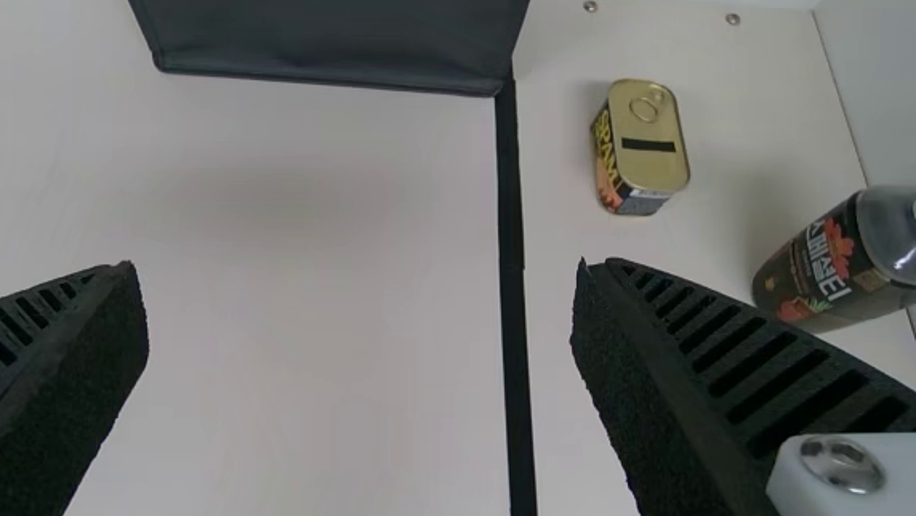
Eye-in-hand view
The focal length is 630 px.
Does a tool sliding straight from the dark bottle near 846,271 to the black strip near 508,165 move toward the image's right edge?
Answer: no
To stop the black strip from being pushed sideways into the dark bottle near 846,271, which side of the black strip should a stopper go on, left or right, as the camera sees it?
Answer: right
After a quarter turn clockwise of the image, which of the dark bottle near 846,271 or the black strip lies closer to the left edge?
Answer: the dark bottle
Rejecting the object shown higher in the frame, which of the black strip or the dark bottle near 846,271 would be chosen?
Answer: the dark bottle
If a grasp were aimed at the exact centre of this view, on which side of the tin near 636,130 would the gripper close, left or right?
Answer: left
